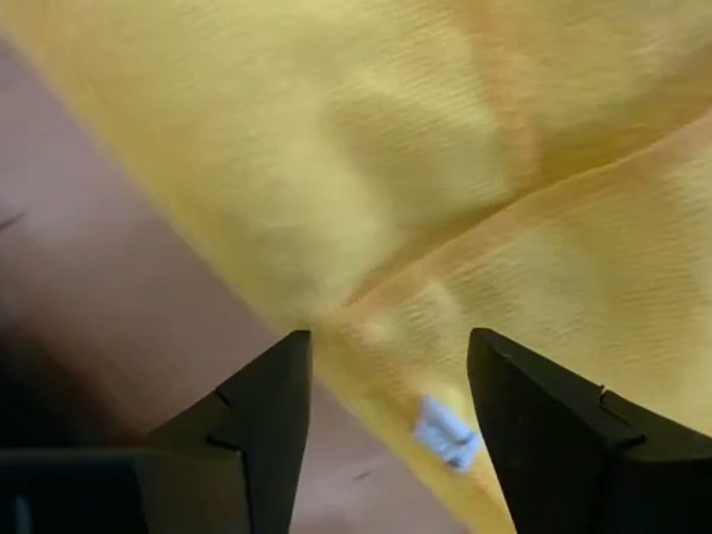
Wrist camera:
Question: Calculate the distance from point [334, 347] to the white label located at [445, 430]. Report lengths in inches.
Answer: 1.5

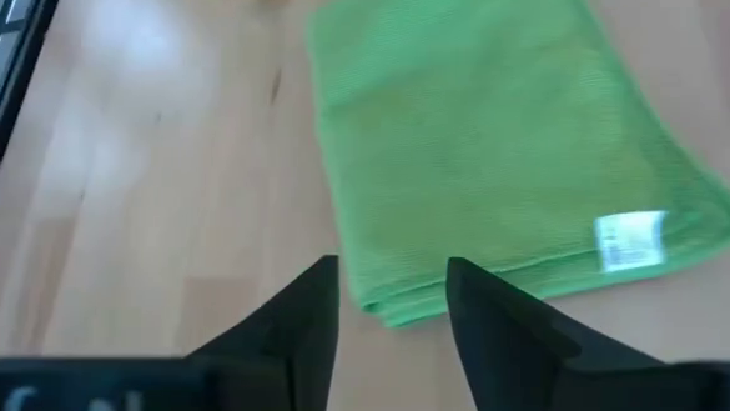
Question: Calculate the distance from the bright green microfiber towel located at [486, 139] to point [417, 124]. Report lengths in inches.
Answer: 1.5

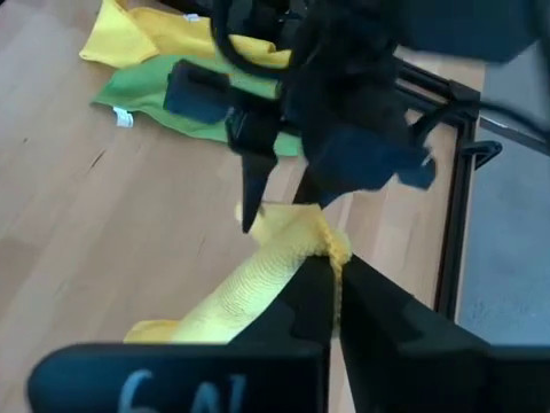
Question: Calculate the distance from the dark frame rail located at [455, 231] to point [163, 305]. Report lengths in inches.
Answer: 16.1

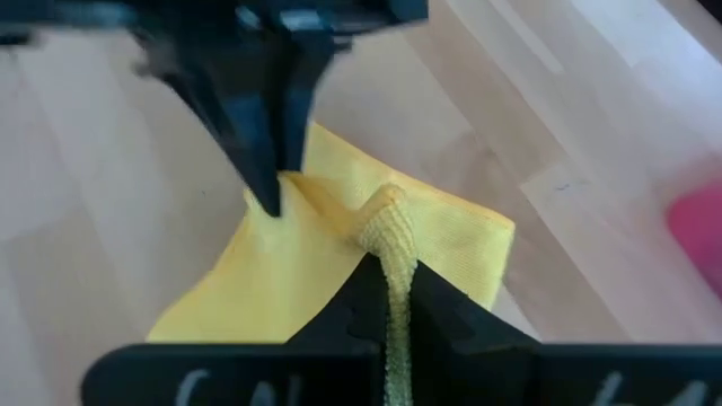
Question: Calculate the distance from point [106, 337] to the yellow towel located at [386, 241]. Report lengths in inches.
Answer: 7.2

